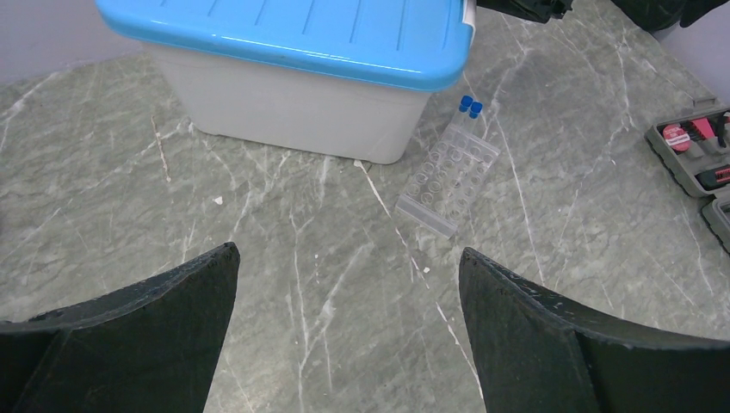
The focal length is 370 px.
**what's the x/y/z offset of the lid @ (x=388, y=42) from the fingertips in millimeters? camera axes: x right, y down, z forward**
28, -163, 176

